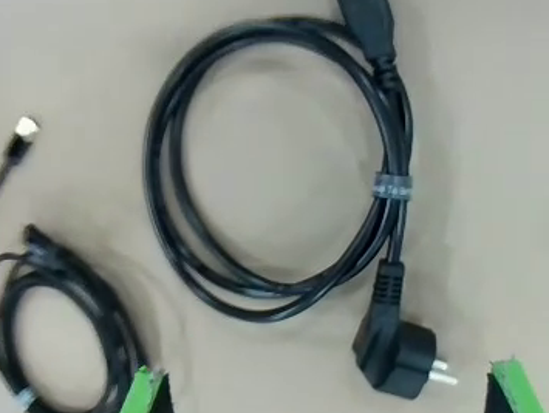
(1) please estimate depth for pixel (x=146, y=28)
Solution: approximately 31 centimetres
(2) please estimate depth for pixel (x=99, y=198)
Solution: approximately 33 centimetres
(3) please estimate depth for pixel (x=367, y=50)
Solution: approximately 25 centimetres
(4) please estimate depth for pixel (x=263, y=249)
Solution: approximately 30 centimetres
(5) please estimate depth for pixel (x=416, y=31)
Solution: approximately 27 centimetres
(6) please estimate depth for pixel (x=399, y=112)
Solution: approximately 25 centimetres
